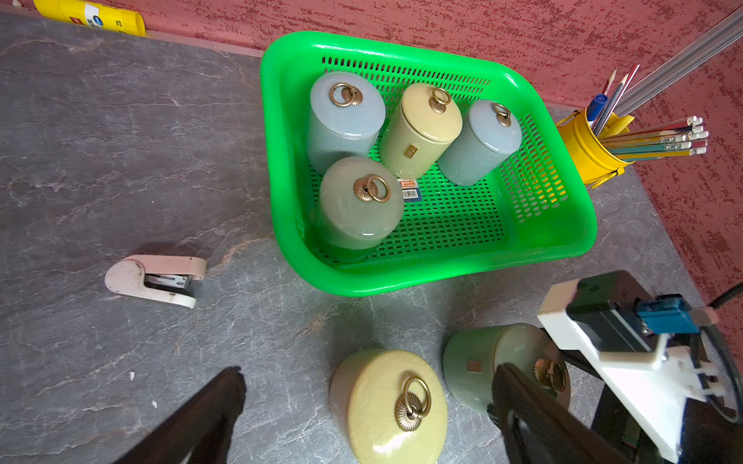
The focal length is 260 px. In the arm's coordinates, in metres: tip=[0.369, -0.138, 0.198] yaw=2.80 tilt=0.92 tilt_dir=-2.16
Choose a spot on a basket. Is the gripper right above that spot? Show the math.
Basket: at (402, 280)
Spot straight below the gripper: (310, 362)
Offset right in the image ≈ 0.057 m
Offset up in the image ≈ 0.057 m
Image right, in the arm's axes = (cos(yaw), sin(yaw)) = (cos(2.80), sin(2.80)) = (-0.942, 0.335)
Image up, in the arm's axes = (-sin(yaw), cos(yaw)) = (-0.335, -0.942)
Move = offset right * image right + offset up * image up = 0.057 * (-0.942, 0.335) + 0.057 * (-0.335, -0.942) = (-0.073, -0.035) m
Goal = tip + move = (0.369, -0.138) + (-0.073, -0.035) = (0.296, -0.173) m
Distance to move = sqrt((-0.073)^2 + (-0.035)^2) = 0.081 m
Lined up (within 0.02 m)? 0.081 >= 0.02, so no
